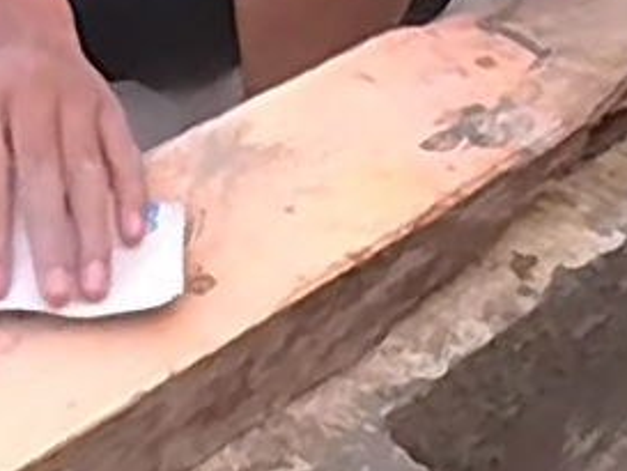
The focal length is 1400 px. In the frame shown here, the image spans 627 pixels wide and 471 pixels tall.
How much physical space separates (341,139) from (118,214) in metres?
0.13

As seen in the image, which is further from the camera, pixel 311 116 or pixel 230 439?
pixel 311 116

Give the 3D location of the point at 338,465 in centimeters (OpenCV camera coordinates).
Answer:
(1.1, 9.6, 58.3)

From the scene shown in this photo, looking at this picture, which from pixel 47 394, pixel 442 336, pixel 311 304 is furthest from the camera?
pixel 442 336

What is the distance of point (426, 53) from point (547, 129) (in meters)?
0.08

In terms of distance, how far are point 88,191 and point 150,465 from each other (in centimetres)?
11.2

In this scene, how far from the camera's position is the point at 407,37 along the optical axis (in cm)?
73.3

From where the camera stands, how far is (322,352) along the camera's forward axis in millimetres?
606

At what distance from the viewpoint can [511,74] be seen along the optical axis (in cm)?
70.6

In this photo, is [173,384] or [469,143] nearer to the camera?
[173,384]

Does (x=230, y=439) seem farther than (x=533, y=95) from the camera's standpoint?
No

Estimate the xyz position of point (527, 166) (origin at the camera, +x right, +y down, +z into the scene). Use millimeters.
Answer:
(101, -32, 661)

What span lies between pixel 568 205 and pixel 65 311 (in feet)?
0.98

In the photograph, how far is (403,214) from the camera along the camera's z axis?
61.7 centimetres

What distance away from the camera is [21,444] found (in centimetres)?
50.3

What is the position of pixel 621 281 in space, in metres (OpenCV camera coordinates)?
(0.161, 0.024, 0.734)

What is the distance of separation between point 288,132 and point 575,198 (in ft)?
0.56

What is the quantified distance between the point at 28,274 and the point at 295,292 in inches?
4.27

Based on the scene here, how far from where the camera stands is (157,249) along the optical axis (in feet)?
1.88

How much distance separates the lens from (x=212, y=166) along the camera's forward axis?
2.087ft

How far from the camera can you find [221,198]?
618mm

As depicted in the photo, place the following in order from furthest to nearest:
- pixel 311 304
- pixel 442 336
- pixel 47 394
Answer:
pixel 442 336 > pixel 311 304 > pixel 47 394

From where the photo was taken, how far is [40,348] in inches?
21.35
